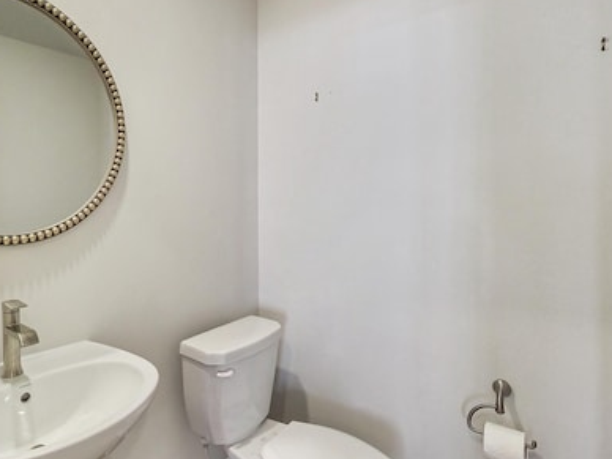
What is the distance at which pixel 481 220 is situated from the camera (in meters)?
1.32

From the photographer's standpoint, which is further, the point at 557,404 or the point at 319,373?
the point at 319,373

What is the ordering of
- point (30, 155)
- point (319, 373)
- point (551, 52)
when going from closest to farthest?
point (30, 155)
point (551, 52)
point (319, 373)

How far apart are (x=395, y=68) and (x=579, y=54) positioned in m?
0.54

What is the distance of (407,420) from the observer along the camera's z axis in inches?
56.8

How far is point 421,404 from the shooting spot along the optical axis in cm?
141

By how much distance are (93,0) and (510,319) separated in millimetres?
1642

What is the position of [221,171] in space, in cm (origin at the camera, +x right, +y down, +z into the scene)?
(-36, -24, 161)

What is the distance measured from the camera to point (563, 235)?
3.96 ft

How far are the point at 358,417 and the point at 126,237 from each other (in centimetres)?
113

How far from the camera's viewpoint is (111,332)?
119 centimetres

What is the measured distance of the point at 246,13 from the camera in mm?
1740

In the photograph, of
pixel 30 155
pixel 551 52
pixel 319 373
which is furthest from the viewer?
pixel 319 373

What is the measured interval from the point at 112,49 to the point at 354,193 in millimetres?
972

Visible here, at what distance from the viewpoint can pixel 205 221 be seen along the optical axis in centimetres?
154

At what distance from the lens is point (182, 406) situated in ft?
4.68

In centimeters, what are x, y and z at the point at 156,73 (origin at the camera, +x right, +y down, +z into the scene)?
(-53, -54, 134)

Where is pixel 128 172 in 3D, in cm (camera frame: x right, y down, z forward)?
(-59, -19, 125)

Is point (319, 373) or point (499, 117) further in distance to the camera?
point (319, 373)

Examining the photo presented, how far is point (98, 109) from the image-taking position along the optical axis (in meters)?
1.16

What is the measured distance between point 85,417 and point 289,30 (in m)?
1.63

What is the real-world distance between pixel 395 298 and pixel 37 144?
1.28 metres
